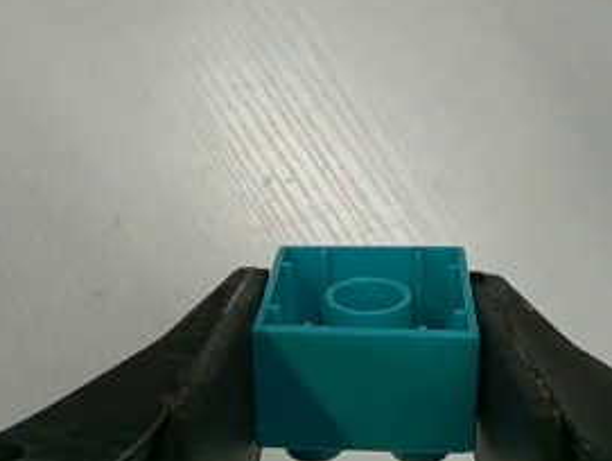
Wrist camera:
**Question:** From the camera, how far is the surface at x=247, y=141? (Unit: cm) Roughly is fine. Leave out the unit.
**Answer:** 32

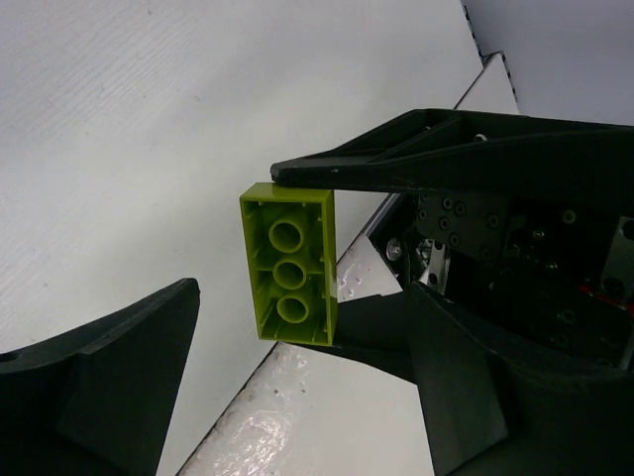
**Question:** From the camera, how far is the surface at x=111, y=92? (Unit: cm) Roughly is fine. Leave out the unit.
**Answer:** 28

